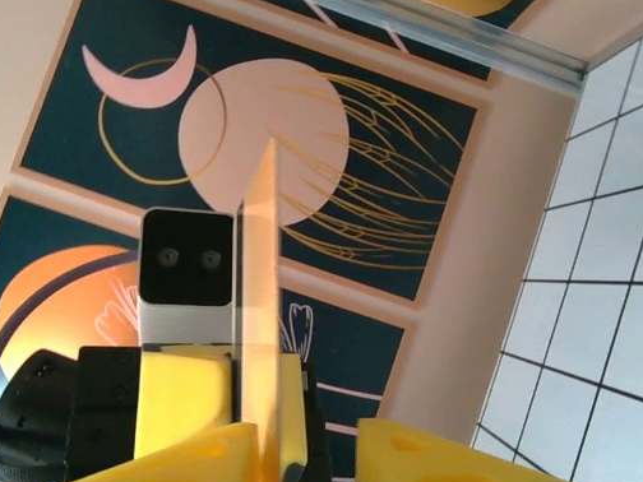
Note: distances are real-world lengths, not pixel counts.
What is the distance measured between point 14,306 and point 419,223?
0.596 meters

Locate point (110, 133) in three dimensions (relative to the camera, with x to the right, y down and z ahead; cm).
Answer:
(-30.7, -15.7, 72.3)

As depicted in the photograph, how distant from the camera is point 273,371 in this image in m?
0.086

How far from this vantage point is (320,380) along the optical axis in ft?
2.382

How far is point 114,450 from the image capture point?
18.3cm

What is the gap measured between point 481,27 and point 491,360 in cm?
47.6

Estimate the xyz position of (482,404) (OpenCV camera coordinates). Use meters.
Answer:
(0.216, 0.220, 0.674)

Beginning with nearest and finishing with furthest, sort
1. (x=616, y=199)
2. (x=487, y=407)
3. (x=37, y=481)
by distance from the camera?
(x=37, y=481) < (x=616, y=199) < (x=487, y=407)

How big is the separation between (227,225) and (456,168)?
60.5 cm

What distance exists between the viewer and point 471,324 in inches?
29.26

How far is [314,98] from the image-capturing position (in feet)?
2.486

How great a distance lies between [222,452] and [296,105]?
71.9 centimetres

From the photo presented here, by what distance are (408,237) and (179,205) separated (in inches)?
13.31

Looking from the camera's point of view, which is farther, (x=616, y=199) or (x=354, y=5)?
(x=354, y=5)

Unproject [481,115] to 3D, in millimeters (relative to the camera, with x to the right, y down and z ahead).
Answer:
(240, -188, 775)

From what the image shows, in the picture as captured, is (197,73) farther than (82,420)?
Yes

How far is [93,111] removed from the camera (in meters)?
0.724

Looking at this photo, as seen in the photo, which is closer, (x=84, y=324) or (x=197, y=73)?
(x=84, y=324)

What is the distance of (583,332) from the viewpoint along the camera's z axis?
52.0cm

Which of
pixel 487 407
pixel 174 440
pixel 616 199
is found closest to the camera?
pixel 174 440

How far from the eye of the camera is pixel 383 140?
761mm

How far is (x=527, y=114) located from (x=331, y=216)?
337 mm

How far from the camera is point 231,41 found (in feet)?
2.467
